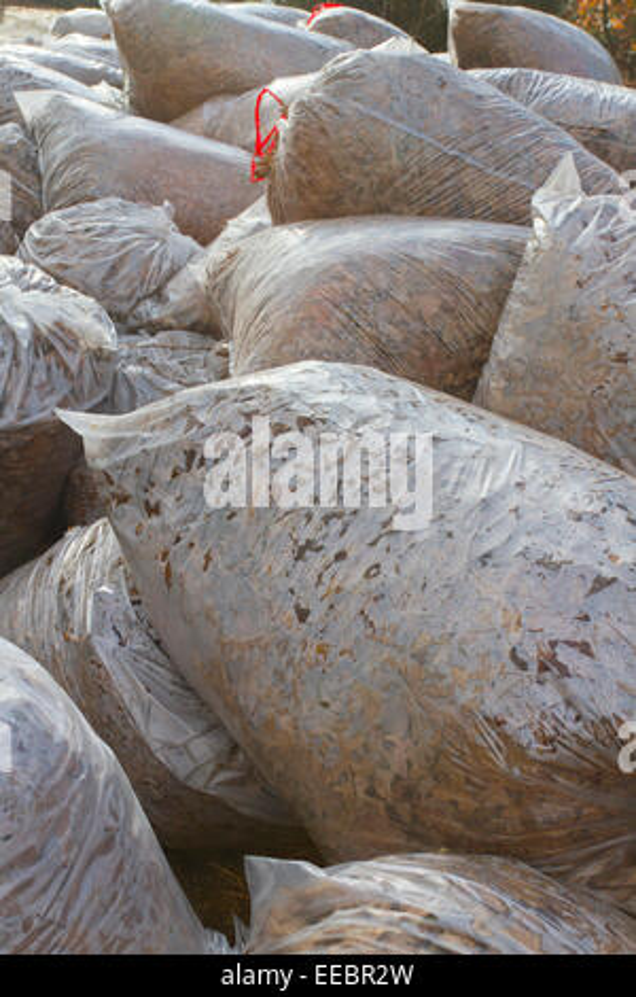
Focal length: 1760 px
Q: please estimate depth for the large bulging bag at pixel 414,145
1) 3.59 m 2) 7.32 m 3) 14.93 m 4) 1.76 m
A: 1
